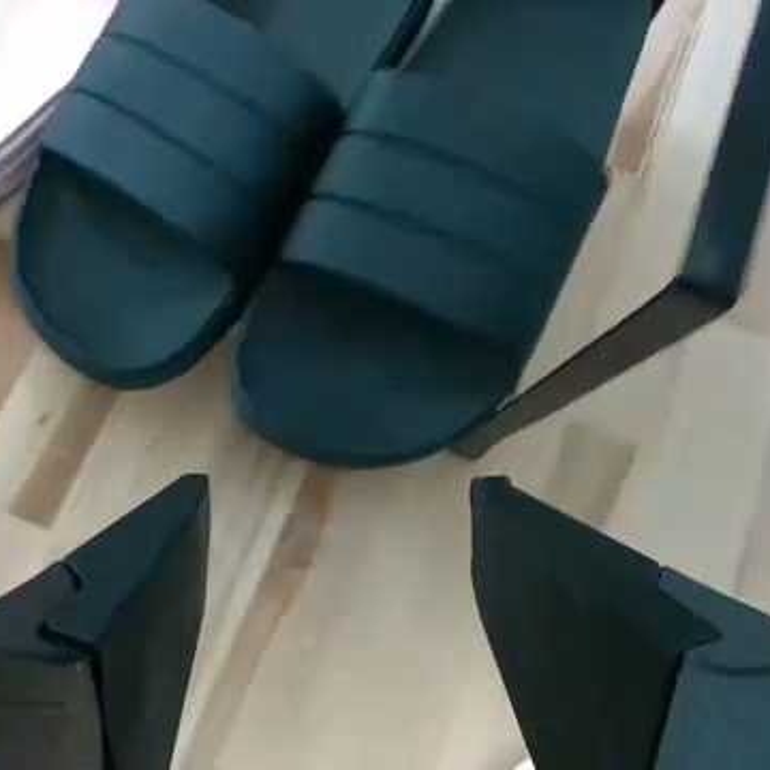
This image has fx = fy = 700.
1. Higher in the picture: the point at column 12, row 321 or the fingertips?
the point at column 12, row 321
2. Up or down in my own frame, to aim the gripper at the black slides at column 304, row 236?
up
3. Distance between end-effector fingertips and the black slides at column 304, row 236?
~0.130 m
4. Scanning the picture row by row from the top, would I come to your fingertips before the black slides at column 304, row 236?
no
